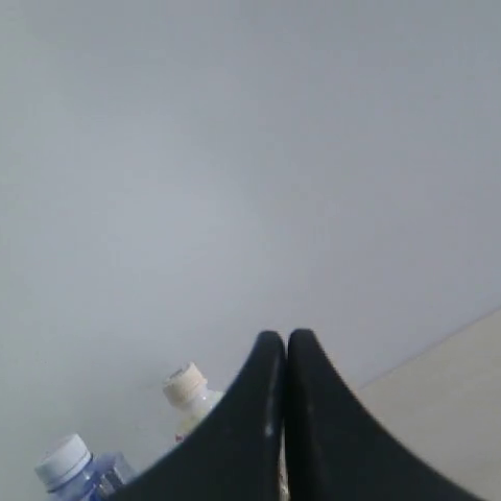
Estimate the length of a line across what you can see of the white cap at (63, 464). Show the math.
Real span ≈ 2.2 cm
Opposite edges: (53, 449), (72, 476)
Apparent span = √((72 − 53)² + (476 − 449)²) = 33 px
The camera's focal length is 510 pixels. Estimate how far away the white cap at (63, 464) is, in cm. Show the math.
Distance from the camera = focal length × real span / apparent span = 510 × 2.2 / 33 = 34.0 cm
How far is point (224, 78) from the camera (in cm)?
62.4
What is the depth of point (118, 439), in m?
0.71
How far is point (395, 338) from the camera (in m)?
0.68
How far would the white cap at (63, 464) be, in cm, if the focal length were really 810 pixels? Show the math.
Distance from the camera = focal length × real span / apparent span = 810 × 2.2 / 33 = 54.0 cm
